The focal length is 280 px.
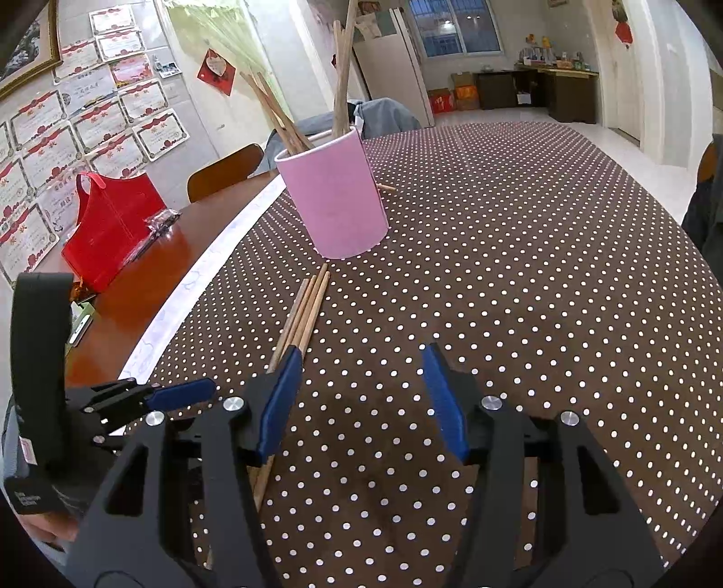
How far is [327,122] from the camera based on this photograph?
0.69 m

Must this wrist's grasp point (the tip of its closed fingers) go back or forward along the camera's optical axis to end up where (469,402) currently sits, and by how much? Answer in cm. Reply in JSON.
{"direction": "back", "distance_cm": 5.3}

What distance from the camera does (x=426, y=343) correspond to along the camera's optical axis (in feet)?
0.56

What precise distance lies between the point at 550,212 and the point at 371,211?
0.18 m

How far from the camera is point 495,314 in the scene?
0.17 m

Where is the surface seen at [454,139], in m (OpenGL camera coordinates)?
(0.166, 0.250, -0.439)

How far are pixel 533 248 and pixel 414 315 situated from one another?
118 mm

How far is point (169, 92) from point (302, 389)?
1.55 meters

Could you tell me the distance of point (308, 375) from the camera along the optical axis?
180 mm

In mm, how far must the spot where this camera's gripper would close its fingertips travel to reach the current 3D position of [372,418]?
45

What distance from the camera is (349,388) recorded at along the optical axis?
164 millimetres

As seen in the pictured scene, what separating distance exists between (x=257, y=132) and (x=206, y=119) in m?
0.61

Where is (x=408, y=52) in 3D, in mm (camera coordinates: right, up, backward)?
(558, 2746, -2528)

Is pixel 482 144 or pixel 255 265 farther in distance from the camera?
pixel 482 144

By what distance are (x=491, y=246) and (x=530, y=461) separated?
170mm

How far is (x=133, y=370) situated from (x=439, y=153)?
1.741 ft

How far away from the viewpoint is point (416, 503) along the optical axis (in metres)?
0.10

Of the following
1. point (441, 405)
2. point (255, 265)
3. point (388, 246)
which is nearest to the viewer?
point (441, 405)

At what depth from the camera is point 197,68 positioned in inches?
44.56

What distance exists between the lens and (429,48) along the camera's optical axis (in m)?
3.18

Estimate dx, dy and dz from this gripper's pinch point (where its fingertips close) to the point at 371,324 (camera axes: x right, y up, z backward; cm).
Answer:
(0.6, 0.4, -6.9)

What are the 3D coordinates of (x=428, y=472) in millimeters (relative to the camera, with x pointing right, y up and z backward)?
(33, -96, -112)

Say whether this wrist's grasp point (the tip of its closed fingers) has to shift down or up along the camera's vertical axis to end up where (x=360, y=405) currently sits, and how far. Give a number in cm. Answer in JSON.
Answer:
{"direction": "down", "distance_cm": 3.8}

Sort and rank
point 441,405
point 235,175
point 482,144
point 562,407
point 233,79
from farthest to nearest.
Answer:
point 233,79 > point 235,175 > point 482,144 > point 562,407 > point 441,405

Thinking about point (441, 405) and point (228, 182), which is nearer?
point (441, 405)

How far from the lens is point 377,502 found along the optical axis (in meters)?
0.11

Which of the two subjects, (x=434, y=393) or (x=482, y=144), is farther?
(x=482, y=144)
